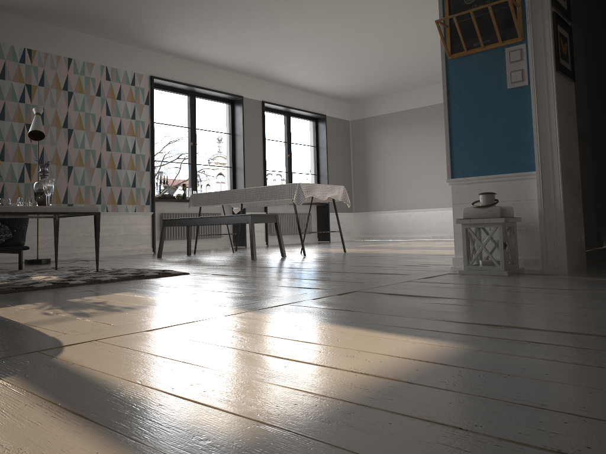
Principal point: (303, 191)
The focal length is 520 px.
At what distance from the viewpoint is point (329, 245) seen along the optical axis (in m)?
8.84

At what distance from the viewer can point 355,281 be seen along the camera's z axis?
2.88 meters

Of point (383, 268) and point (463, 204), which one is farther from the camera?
point (383, 268)

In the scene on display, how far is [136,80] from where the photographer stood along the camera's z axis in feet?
24.9

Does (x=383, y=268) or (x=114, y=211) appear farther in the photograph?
(x=114, y=211)

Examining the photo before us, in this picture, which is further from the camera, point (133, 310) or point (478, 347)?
point (133, 310)

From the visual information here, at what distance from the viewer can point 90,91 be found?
705cm

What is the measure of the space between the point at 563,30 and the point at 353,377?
298cm

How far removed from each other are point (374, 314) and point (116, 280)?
206 cm

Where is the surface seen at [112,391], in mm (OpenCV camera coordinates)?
(-366, 384, 1005)

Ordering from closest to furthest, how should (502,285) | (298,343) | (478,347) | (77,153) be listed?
(478,347) → (298,343) → (502,285) → (77,153)

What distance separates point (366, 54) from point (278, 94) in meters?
2.20

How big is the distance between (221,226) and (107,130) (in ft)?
8.29

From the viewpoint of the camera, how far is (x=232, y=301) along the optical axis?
2205 millimetres

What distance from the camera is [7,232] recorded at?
4.58 metres

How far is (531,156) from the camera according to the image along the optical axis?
3157mm

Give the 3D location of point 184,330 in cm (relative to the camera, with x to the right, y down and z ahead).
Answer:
(-36, 42, 159)

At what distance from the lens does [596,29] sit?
6.03 m

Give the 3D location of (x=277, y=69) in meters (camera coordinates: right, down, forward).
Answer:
(-0.43, -2.07, 8.88)

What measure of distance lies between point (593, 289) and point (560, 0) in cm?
190

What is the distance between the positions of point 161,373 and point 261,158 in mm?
8346

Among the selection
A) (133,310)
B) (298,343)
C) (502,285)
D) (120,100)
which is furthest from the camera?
(120,100)

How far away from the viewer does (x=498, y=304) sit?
6.26 ft
